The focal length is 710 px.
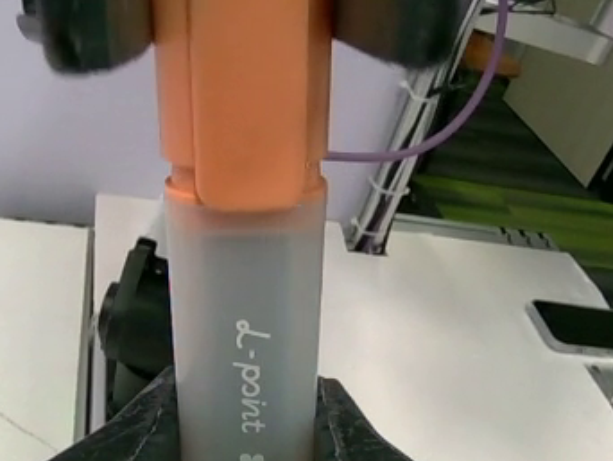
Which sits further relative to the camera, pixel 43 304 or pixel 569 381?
pixel 569 381

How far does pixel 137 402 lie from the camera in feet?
0.394

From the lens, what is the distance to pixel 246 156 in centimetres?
9.1

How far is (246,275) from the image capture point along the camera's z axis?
0.330ft

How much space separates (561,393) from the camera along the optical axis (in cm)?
69.4

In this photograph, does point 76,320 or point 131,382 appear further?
point 76,320

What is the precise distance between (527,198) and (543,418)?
2.452 m

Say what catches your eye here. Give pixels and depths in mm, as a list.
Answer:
- frosted grey barrel (244, 411): 110 mm

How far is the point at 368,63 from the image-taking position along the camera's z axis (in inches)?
27.83

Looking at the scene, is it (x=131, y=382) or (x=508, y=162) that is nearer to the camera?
(x=131, y=382)

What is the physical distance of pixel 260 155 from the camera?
9.1cm

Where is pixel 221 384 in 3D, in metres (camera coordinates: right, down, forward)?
(-0.013, 0.024, 0.108)

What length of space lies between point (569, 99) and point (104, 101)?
305.9 cm

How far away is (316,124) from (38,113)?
0.644 m

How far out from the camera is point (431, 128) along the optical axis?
734 millimetres

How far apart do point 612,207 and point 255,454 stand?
10.961 feet

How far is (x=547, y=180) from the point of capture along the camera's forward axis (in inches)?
126.04

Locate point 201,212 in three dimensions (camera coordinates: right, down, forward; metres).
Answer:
(-0.014, -0.002, 0.096)
